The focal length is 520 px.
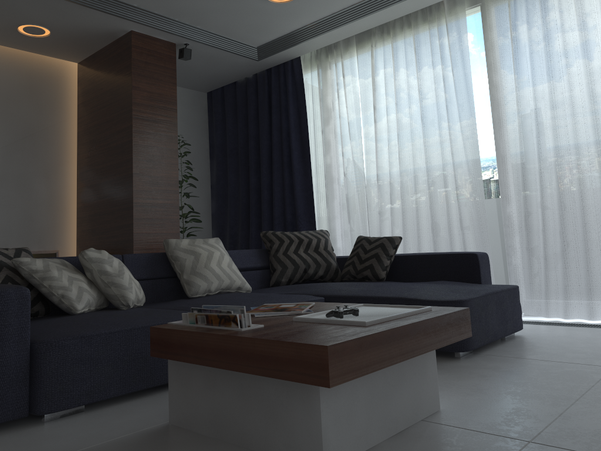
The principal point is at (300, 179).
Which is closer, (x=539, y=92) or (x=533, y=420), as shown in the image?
(x=533, y=420)

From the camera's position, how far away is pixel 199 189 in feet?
20.1

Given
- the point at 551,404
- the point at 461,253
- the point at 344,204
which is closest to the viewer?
the point at 551,404

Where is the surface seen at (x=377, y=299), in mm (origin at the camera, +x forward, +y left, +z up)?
(2888, -430, -671)

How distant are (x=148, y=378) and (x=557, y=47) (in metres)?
3.43

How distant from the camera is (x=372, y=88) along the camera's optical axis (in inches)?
188

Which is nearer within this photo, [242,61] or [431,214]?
[431,214]

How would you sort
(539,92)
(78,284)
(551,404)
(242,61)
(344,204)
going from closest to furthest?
(551,404)
(78,284)
(539,92)
(344,204)
(242,61)

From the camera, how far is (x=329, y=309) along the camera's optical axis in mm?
2018

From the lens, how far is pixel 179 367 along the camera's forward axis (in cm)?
179

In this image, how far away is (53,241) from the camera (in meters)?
4.93

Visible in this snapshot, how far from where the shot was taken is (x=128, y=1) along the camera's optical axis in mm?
4016

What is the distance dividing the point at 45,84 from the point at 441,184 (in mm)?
3863

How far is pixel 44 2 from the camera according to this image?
3.96 m

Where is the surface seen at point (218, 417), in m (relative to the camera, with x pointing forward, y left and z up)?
(1.64, 0.26, -0.75)

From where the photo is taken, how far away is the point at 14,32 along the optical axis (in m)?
4.44

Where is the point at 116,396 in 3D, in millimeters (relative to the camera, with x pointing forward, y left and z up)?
(2073, 736, -869)

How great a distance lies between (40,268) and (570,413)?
2.32 meters

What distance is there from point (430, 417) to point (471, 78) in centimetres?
308

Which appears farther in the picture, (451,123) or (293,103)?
(293,103)

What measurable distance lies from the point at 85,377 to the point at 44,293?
66 cm

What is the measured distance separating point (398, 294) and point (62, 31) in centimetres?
361

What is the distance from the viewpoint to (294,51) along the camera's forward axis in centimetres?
522
